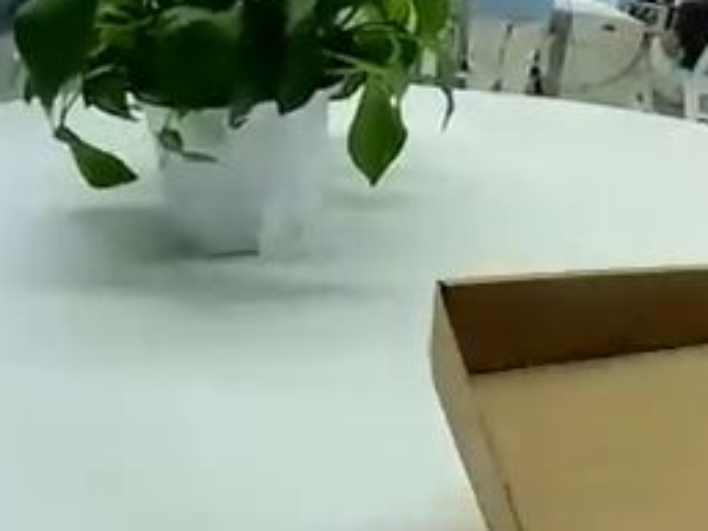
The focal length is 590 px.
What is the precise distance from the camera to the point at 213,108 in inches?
14.70

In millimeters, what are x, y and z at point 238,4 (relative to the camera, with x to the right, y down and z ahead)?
(-80, -154, 324)

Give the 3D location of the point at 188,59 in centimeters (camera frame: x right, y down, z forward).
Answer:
(-10.8, -12.3, 33.3)

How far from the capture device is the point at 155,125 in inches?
15.02

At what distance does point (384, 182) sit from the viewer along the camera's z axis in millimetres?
586

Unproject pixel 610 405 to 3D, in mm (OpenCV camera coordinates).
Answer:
(93, 52, 194)

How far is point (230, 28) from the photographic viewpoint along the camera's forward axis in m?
0.327

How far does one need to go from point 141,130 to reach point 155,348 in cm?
48.1

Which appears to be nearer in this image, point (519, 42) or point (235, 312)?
point (235, 312)

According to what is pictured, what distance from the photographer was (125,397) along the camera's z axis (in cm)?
33.7

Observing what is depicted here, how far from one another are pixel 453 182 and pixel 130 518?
0.443 meters

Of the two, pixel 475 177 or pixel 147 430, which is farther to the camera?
pixel 475 177

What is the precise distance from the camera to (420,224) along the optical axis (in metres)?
0.511

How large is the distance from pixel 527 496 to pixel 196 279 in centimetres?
33.5

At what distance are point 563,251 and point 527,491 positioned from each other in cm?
33.3

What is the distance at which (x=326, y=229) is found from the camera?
0.505 m

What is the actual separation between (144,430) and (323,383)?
4.44 inches

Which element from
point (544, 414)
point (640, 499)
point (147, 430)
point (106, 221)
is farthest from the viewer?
point (106, 221)

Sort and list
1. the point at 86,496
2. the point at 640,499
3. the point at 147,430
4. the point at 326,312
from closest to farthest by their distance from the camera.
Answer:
the point at 640,499, the point at 86,496, the point at 147,430, the point at 326,312

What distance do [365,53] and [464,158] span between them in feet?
0.927

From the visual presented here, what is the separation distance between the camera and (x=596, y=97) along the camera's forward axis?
2733 mm

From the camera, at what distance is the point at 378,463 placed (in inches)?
11.41

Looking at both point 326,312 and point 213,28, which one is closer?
point 213,28
